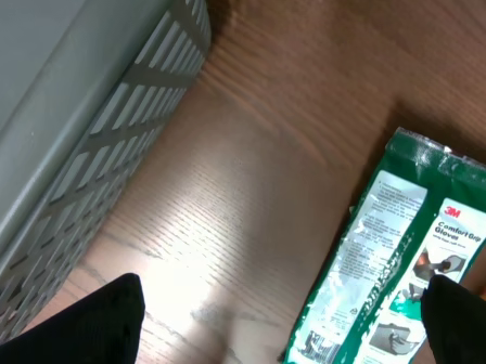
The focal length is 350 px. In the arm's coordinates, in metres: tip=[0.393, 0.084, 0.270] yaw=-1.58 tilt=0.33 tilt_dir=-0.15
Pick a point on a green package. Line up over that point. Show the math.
Green package: pixel (437, 199)
Spot straight below the gripper: (267, 166)
Offset right in the picture ≈ 0.165 m
Offset up in the picture ≈ -0.026 m
Picture right, in the arm's axes = (cos(yaw), sin(yaw)) = (cos(-1.58), sin(-1.58)) = (-0.009, -1.000)
Picture up, in the arm's axes = (-sin(yaw), cos(yaw)) = (1.000, -0.009)
Move = offset right × picture right + offset up × picture up = 0.165 × (-0.009, -1.000) + (-0.026) × (1.000, -0.009) = (-0.027, -0.165) m
Goal = tip + move = (0.393, 0.084) + (-0.027, -0.165) = (0.366, -0.081) m
Distance to move = √((-0.027)² + (-0.165)²) = 0.167 m
Lined up before moving (within 0.02 m)? 0.167 ≥ 0.02, so no
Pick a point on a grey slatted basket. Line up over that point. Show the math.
Grey slatted basket: pixel (62, 173)
Spot straight below the gripper: (267, 166)
Offset right in the picture ≈ -0.095 m
Offset up in the picture ≈ 0.022 m
Picture right, in the arm's axes = (cos(yaw), sin(yaw)) = (cos(-1.58), sin(-1.58)) = (-0.009, -1.000)
Picture up, in the arm's axes = (-sin(yaw), cos(yaw)) = (1.000, -0.009)
Move = offset right × picture right + offset up × picture up = -0.095 × (-0.009, -1.000) + 0.022 × (1.000, -0.009) = (0.023, 0.095) m
Goal = tip + move = (0.393, 0.084) + (0.023, 0.095) = (0.416, 0.179) m
Distance to move = √(0.023² + 0.095²) = 0.098 m
Lined up before moving (within 0.02 m)? 0.098 ≥ 0.02, so no
